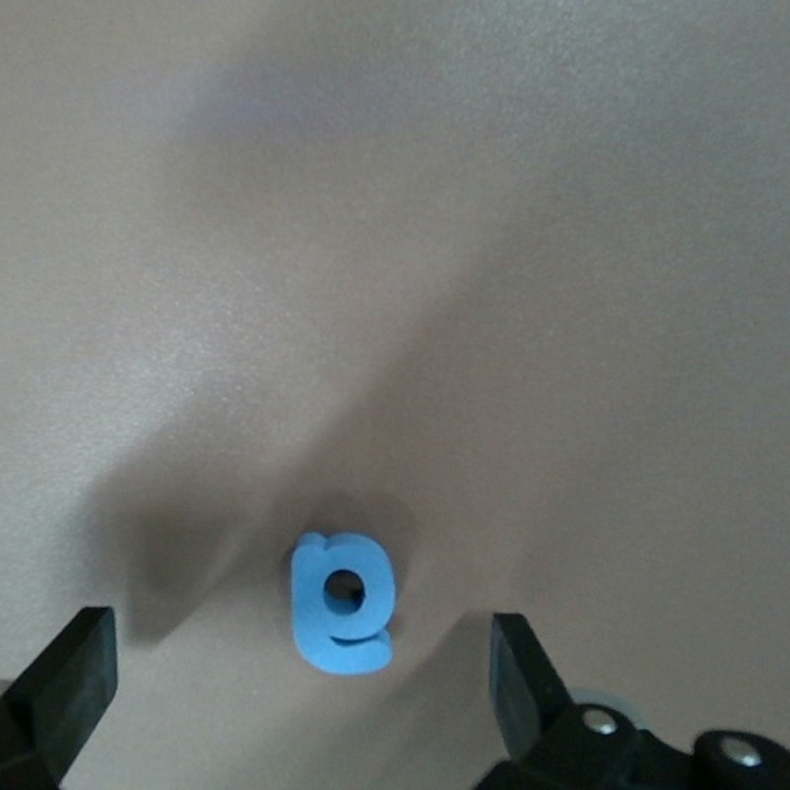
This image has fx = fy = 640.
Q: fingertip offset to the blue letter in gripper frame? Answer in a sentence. Along the gripper's own axes, the blue letter is offset from the fingertips by 1.0 cm right, 1.0 cm up and 1.6 cm back.
